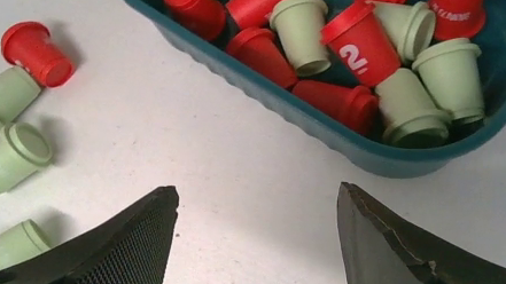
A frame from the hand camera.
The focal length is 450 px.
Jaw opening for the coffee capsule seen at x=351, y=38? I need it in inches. 1.1 in.
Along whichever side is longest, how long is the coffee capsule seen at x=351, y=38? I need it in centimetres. 4.4 cm.
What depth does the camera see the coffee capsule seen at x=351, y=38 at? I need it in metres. 0.243 m.
